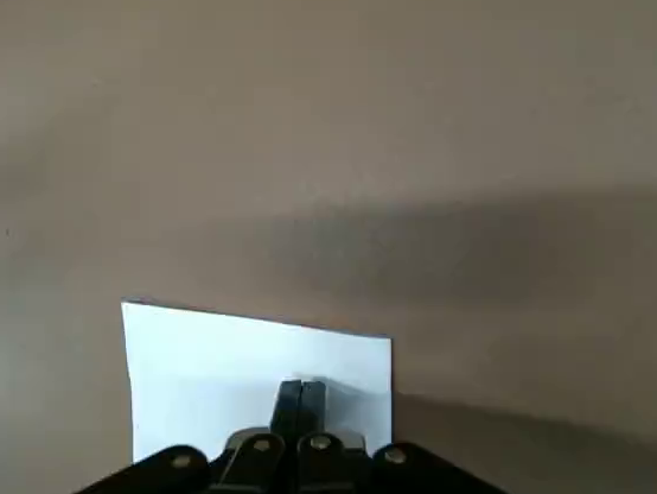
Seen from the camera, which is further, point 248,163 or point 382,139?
point 248,163

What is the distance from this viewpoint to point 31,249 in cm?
29.7

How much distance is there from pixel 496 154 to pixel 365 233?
1.87 inches

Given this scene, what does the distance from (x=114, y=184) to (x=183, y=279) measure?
2.79 inches

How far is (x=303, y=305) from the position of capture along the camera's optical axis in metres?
0.168

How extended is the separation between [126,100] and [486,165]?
177 millimetres

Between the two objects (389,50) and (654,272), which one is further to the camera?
(389,50)

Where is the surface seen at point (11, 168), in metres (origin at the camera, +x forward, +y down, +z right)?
(0.305, -0.053, -0.212)

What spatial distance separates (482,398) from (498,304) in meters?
0.029

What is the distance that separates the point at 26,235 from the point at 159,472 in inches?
10.40

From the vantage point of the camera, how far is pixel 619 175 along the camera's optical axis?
4.35 inches

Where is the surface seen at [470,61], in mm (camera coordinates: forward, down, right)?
(129, -53, 40)

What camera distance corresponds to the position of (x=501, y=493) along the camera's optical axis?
8.9 cm

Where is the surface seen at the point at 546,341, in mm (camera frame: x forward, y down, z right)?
(123, 25, 59)

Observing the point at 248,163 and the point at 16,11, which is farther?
the point at 16,11

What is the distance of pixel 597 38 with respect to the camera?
0.111m

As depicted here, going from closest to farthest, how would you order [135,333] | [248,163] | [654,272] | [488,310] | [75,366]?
1. [654,272]
2. [488,310]
3. [248,163]
4. [135,333]
5. [75,366]

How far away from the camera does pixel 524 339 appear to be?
0.126m

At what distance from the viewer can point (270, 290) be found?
175mm

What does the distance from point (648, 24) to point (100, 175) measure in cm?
23.7

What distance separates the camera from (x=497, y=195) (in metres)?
0.127

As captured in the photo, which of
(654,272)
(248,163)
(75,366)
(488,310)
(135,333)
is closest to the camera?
(654,272)

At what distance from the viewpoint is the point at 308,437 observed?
11.1cm
